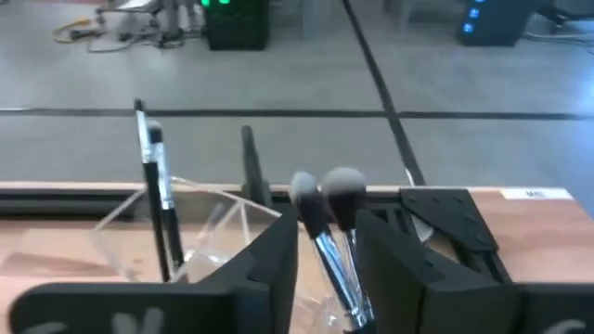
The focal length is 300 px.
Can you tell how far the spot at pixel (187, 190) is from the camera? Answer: about 10.4 in
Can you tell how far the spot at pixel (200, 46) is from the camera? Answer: about 98.1 in
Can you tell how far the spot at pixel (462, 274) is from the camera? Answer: about 2.4 in
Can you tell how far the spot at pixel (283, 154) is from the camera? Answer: about 62.0 in
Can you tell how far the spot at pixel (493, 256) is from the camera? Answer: about 8.6 in
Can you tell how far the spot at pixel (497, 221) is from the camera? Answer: about 10.4 in
